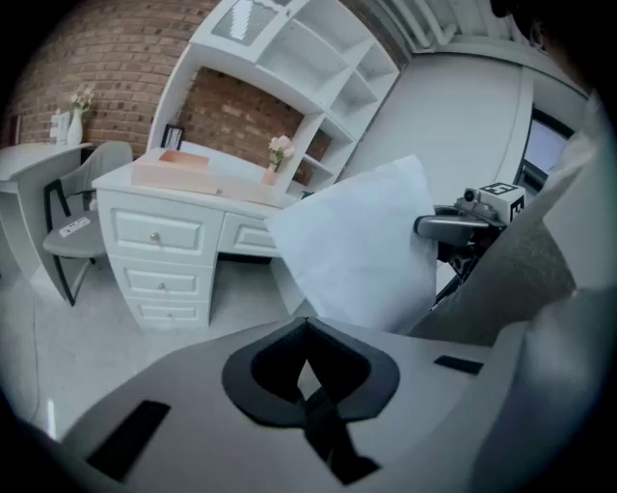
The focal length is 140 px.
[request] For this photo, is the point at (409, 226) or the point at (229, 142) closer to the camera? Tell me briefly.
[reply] The point at (409, 226) is closest.
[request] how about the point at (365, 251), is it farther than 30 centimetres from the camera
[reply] no
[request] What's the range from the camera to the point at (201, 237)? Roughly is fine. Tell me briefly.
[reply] The point at (201, 237) sits about 38 centimetres away.
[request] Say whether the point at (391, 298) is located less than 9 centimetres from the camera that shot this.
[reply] no
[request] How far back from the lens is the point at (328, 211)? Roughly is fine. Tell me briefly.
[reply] 15 centimetres or so.
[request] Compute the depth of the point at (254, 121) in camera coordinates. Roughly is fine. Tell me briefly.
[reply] Approximately 71 centimetres.
